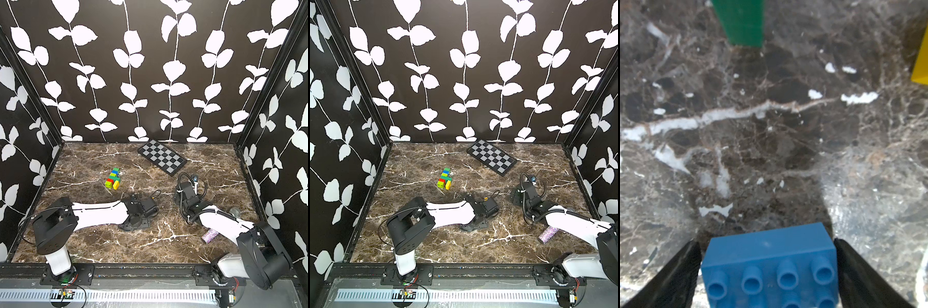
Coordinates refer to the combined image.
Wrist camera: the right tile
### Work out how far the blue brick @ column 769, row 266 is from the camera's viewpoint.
7.8 cm

